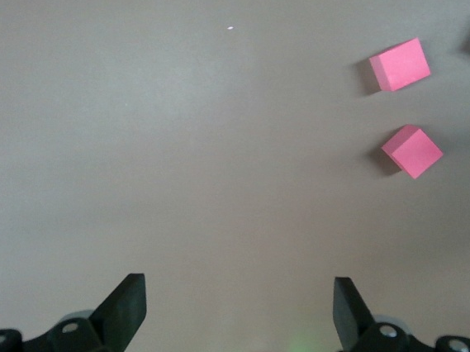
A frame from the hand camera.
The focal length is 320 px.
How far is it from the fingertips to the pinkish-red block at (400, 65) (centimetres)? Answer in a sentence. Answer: The fingertips are 44.6 centimetres from the pinkish-red block at (400, 65).
